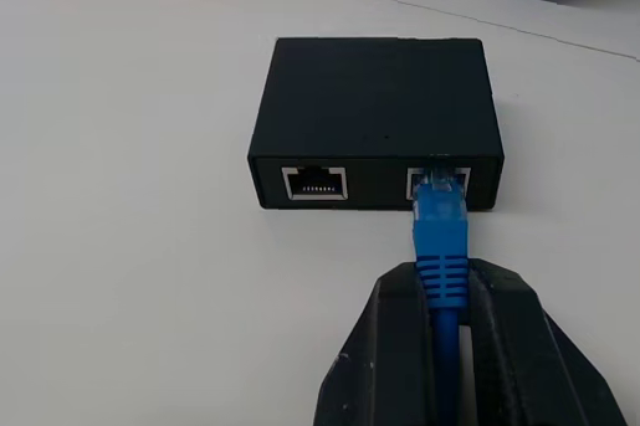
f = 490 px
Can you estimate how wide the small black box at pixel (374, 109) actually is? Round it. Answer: 0.05 m
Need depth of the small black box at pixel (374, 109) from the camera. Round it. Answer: 0.11 m
